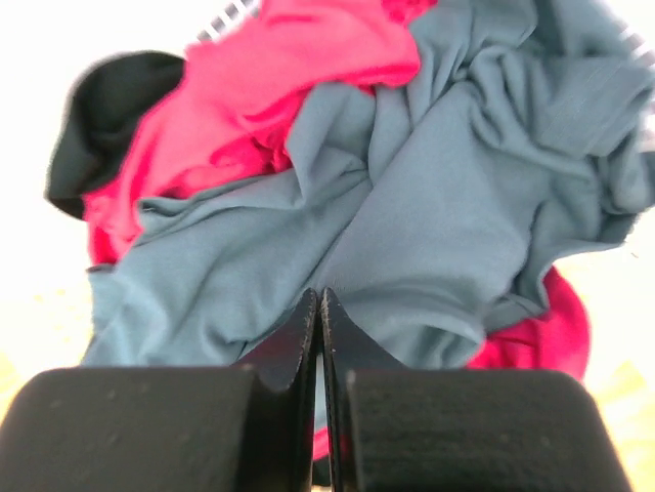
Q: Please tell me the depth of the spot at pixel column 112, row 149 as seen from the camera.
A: About 20.1 centimetres.
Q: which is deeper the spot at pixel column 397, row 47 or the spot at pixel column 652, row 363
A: The spot at pixel column 652, row 363.
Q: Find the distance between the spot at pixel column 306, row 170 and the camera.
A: About 17.4 centimetres.
